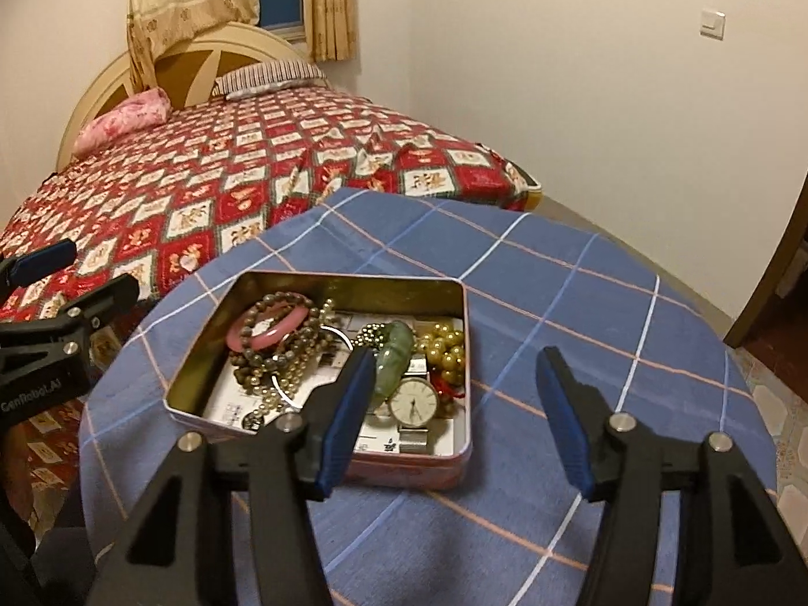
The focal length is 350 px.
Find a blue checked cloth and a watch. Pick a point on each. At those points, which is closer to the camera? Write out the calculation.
Blue checked cloth: at (498, 546), depth ~ 15.4 cm
Watch: at (415, 400), depth ~ 20.9 cm
Compare the depths: 15.4 < 20.9
Answer: blue checked cloth
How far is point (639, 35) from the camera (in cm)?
95.8
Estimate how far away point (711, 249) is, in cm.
102.9
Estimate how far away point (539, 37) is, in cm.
133.4
